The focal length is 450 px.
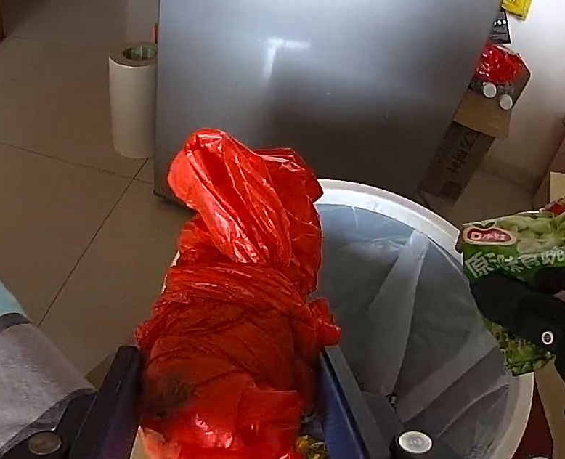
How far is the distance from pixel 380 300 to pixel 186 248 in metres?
0.285

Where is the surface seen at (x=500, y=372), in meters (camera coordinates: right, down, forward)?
(0.153, 0.096, 0.271)

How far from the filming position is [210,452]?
8.7 cm

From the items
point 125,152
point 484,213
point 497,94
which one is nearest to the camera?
point 497,94

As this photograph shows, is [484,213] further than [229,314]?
Yes

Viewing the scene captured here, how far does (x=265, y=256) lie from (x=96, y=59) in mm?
1475

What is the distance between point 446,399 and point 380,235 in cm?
14.2

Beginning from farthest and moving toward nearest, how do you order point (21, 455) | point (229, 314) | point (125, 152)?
point (125, 152) > point (229, 314) > point (21, 455)

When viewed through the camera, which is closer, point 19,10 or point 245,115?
point 245,115

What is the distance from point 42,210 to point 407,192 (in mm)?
726

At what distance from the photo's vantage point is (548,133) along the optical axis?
44.77 inches

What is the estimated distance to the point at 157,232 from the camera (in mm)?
871

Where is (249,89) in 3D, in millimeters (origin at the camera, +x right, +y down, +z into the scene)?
(-48, -218, 672)

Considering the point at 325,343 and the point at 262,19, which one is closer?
the point at 325,343

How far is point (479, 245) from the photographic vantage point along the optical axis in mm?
159

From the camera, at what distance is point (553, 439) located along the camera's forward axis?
17.17 inches

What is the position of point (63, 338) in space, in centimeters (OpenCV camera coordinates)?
(-36.7, 18.4, 67.4)

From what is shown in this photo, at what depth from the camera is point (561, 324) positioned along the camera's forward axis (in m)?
0.130

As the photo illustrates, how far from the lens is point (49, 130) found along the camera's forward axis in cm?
103.0

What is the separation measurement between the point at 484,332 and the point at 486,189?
1042 millimetres

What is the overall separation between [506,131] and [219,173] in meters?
0.978

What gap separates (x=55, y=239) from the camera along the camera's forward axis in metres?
0.805

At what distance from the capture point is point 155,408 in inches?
3.73
